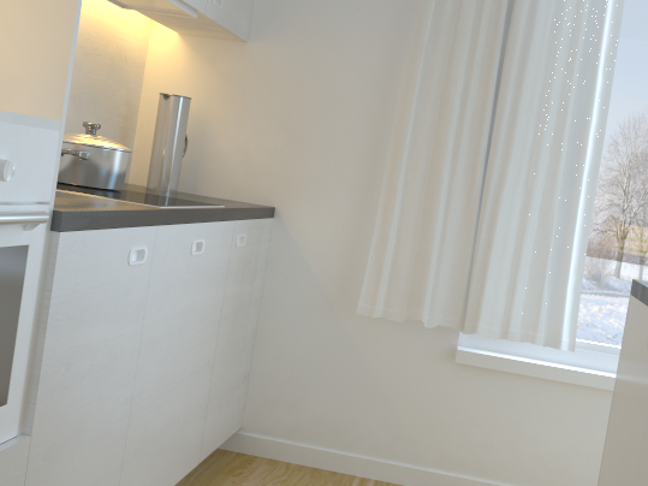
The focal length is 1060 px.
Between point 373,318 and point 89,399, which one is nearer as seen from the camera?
point 89,399

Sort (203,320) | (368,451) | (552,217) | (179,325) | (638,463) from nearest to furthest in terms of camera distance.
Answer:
(638,463), (179,325), (203,320), (552,217), (368,451)

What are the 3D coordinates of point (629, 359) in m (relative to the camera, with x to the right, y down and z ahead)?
(0.76, 0.29, 2.66)

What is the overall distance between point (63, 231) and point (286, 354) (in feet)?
6.74

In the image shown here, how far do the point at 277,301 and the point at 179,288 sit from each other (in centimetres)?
113

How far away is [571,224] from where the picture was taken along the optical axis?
3.77m

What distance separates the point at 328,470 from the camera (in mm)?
4022

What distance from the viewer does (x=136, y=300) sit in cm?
259

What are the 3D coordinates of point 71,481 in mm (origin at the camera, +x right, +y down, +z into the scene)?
(-558, 527, 2349)

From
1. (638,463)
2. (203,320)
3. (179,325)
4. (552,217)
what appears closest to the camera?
(638,463)

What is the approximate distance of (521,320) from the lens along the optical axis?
3.78m

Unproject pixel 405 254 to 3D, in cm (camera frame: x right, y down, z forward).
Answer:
(30, 4, 388)

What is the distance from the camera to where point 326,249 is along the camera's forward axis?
4.00 m

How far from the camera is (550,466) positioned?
3.90 metres

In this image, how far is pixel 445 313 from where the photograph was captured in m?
3.85

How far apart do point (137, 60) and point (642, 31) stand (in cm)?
187

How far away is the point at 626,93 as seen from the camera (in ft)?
12.8

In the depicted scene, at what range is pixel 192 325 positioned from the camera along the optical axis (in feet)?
10.3

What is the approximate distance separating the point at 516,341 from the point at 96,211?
77.9 inches

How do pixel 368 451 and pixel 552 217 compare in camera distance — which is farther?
pixel 368 451

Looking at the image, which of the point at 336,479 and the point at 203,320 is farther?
the point at 336,479

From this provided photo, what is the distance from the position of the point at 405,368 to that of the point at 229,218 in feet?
3.36

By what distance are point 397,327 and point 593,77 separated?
1145 mm
